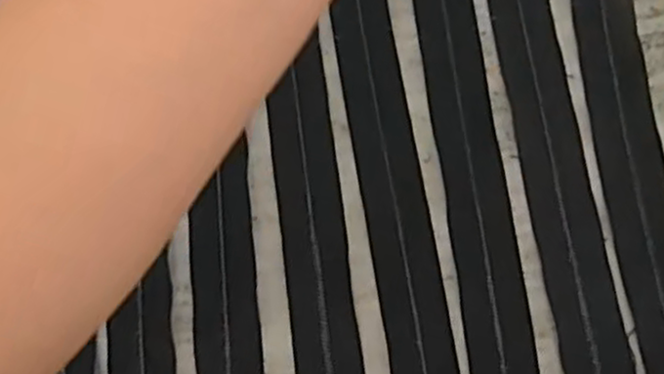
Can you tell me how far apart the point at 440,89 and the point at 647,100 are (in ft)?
0.340

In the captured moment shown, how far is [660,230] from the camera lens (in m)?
0.336

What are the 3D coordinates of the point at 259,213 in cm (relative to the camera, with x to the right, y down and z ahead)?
(-3.5, 1.3, 36.6)

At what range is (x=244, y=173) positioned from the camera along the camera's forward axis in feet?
1.226

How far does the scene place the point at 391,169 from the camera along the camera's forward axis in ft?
1.200

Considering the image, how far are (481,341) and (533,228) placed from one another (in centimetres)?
6.0

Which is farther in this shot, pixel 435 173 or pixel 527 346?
pixel 435 173

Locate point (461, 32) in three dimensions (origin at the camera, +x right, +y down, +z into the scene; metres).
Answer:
(0.068, -0.080, 0.386)

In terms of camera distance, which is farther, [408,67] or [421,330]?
[408,67]

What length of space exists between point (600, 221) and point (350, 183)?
12.2 centimetres

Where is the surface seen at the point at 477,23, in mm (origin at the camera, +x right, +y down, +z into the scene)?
(76, -85, 386)

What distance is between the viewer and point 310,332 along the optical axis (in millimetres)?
344

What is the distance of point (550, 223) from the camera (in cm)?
34.6

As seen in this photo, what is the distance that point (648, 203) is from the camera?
0.342 m

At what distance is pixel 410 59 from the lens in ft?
1.263

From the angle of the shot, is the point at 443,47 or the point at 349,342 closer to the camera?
the point at 349,342

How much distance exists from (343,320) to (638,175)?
159mm

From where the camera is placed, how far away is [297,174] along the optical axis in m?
0.372

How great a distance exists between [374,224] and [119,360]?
0.444 ft

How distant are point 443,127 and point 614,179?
8.7 centimetres

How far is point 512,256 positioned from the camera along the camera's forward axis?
0.344 m
